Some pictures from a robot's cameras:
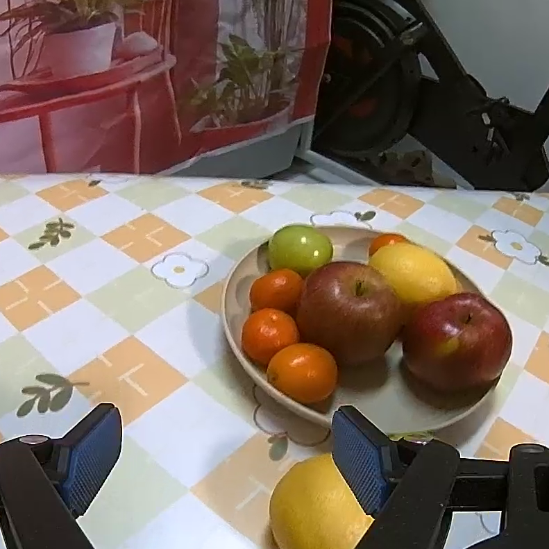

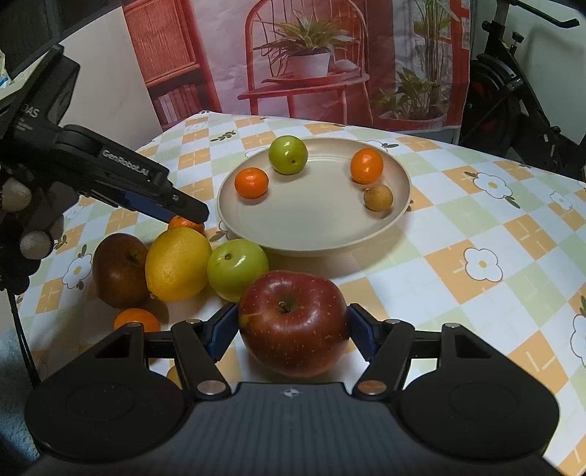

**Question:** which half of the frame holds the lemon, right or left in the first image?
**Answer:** right

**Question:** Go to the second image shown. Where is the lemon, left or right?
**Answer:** left

